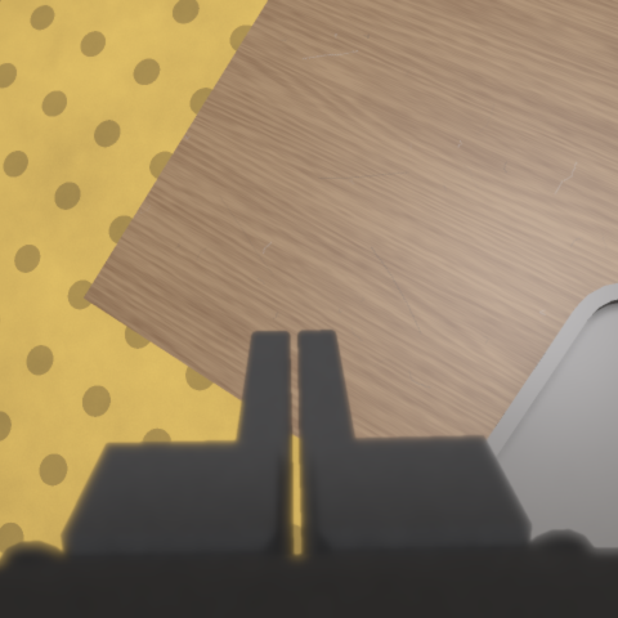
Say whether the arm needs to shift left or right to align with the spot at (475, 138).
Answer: right
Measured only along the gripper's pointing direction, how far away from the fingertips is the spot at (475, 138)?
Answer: 26.3 cm
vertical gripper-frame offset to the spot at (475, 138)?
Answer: up by 1.6 cm
